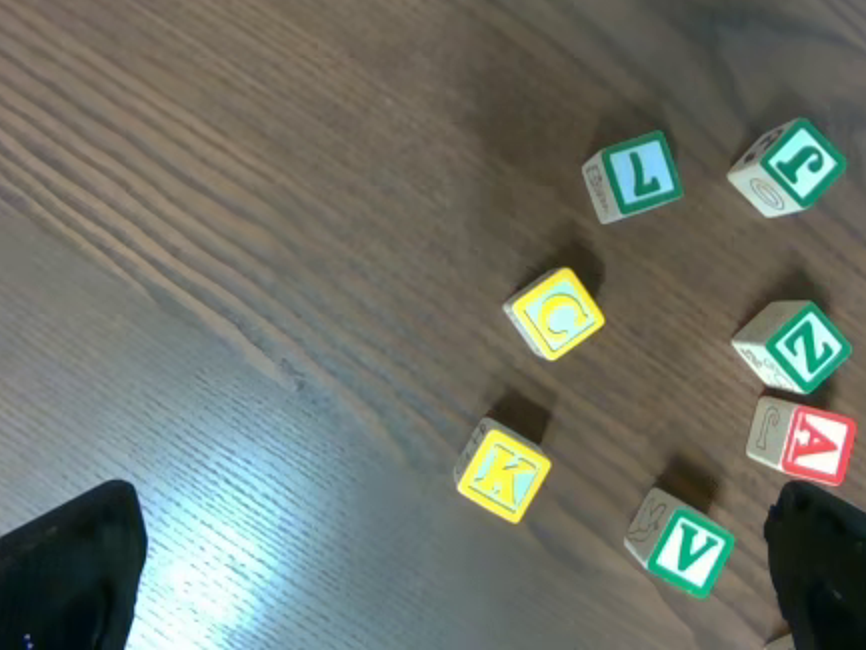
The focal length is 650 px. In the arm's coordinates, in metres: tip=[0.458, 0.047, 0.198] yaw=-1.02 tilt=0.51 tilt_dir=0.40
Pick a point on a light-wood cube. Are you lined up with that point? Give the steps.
Light-wood cube: pixel (631, 171)
Going straight down, the gripper lands at: (411, 386)
Error right in the picture ≈ 0.092 m
Error up in the picture ≈ 0.095 m
Picture right, in the arm's axes = (cos(yaw), sin(yaw)) = (cos(-1.02), sin(-1.02)) = (0.523, -0.852)
Picture up, in the arm's axes = (-sin(yaw), cos(yaw)) = (0.852, 0.523)
Move = error right * picture right + error up * picture up = 0.092 * (0.523, -0.852) + 0.095 * (0.852, 0.523) = (0.129, -0.029) m
Target = tip + move = (0.458, 0.047) + (0.129, -0.029) = (0.587, 0.018) m
Length of the move = sqrt(0.129^2 + (-0.029)^2) = 0.132 m
Lined up (within 0.02 m)? 0.132 >= 0.02, so no
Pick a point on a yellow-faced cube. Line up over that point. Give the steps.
Yellow-faced cube: pixel (555, 313)
Going straight down, the gripper lands at: (411, 386)
Error right in the picture ≈ 0.060 m
Error up in the picture ≈ 0.034 m
Picture right, in the arm's axes = (cos(yaw), sin(yaw)) = (cos(-1.02), sin(-1.02)) = (0.523, -0.852)
Picture up, in the arm's axes = (-sin(yaw), cos(yaw)) = (0.852, 0.523)
Move = error right * picture right + error up * picture up = 0.060 * (0.523, -0.852) + 0.034 * (0.852, 0.523) = (0.060, -0.033) m
Target = tip + move = (0.458, 0.047) + (0.060, -0.033) = (0.518, 0.014) m
Length of the move = sqrt(0.060^2 + (-0.033)^2) = 0.068 m
Lined up already (within 0.02 m)? 0.068 >= 0.02, so no
